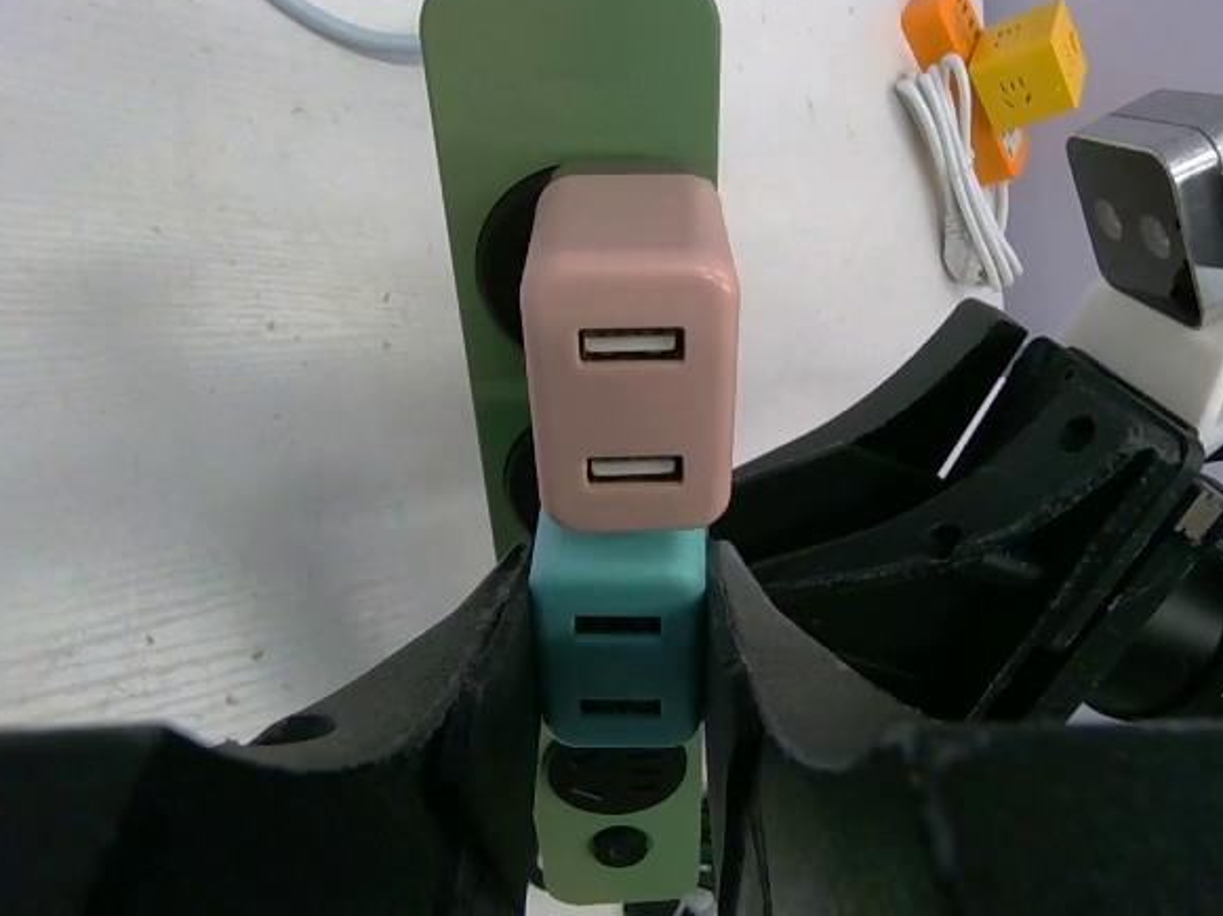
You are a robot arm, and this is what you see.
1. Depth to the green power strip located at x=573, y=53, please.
11.8 centimeters, roughly.
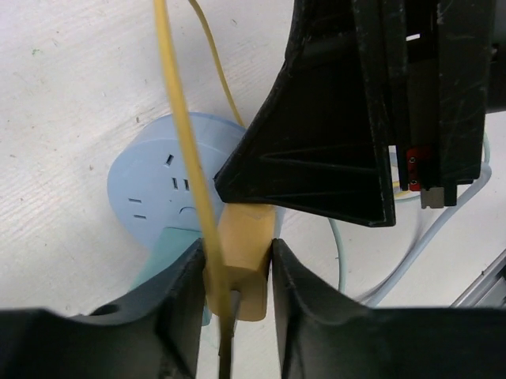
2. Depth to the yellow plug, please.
13.5 centimeters, roughly.
